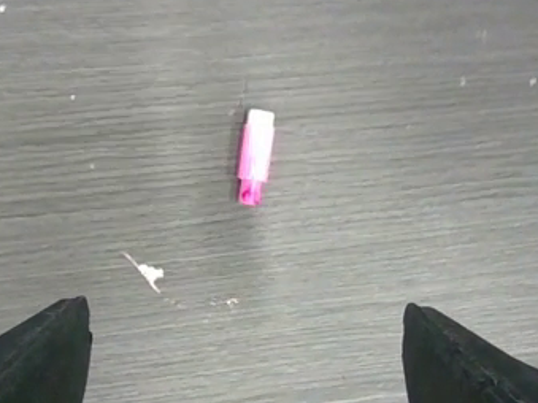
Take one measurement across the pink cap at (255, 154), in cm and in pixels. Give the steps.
Real size: about 4.1 cm
Opposite edges: (249, 205), (261, 109)
Size in the image = sqrt((261 - 249)^2 + (205 - 109)^2) = 97 px
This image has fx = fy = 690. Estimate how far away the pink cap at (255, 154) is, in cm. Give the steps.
Depth = focal length * real size / size in the image = 690 * 4.1 / 97 = 29.2 cm
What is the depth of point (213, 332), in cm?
31.2
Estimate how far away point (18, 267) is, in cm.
29.6
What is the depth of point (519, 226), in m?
0.326
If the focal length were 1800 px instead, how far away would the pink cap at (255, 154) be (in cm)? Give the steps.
Depth = focal length * real size / size in the image = 1800 * 4.1 / 97 = 76.1 cm
